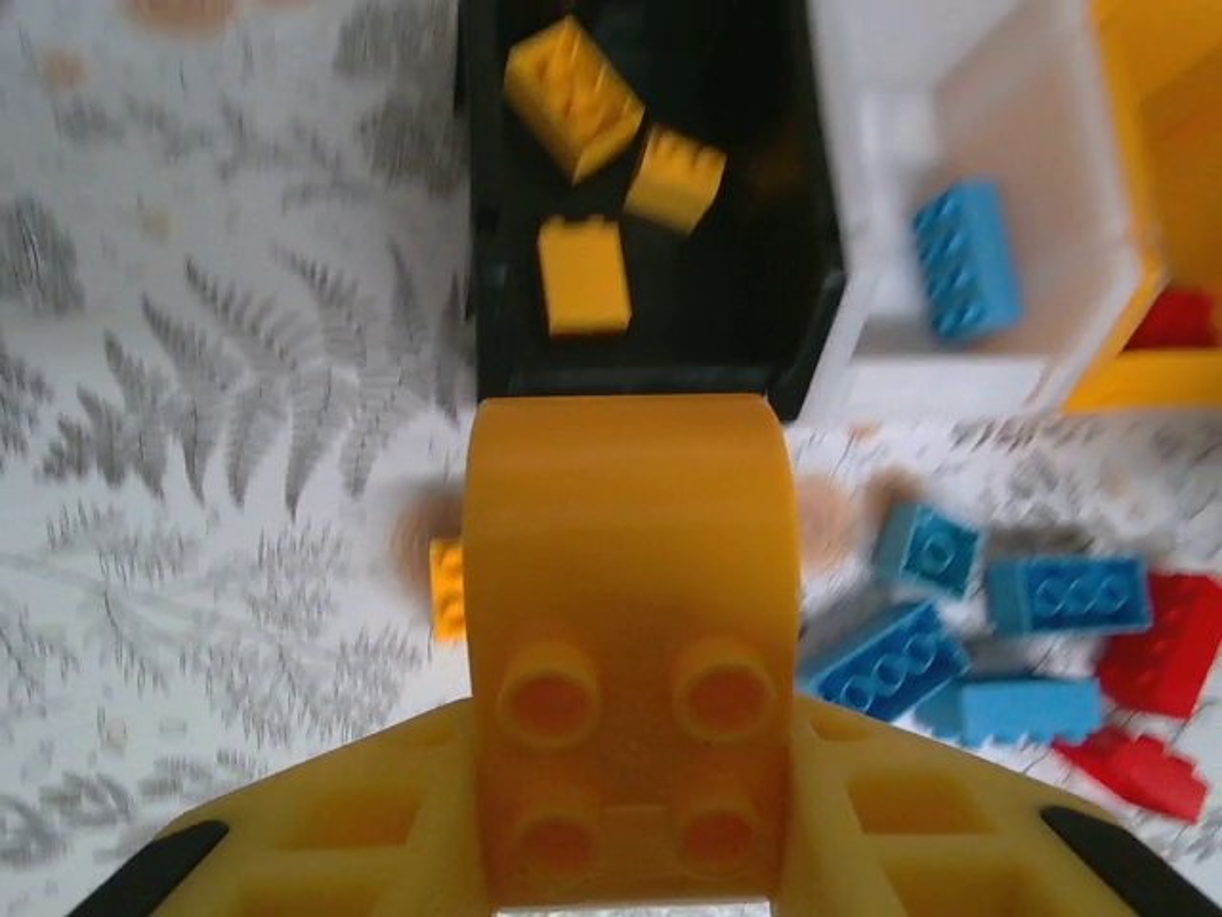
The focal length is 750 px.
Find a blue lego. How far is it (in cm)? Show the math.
Location: (965, 256)
Endpoints: (951, 185), (981, 335)
Apparent size = √((981 - 951)² + (335 - 185)²) = 153 px
Physical size ≈ 6.7 cm
Distance from the camera = focal length × physical size / apparent size = 750 × 6.7 / 153 = 32.8 cm
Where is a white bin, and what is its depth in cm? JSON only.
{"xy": [944, 90], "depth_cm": 35.4}
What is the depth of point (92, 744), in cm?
24.0
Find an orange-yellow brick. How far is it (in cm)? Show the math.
Location: (579, 253)
Endpoints: (578, 223), (590, 331)
Apparent size = √((590 - 578)² + (331 - 223)²) = 109 px
Physical size ≈ 4.3 cm
Distance from the camera = focal length × physical size / apparent size = 750 × 4.3 / 109 = 29.6 cm
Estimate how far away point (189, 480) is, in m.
0.26
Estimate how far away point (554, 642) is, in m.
0.07
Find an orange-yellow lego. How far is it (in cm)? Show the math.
Location: (569, 96)
Endpoints: (527, 41), (616, 156)
Apparent size = √((616 - 527)² + (156 - 41)²) = 145 px
Physical size ≈ 5.4 cm
Distance from the camera = focal length × physical size / apparent size = 750 × 5.4 / 145 = 27.9 cm
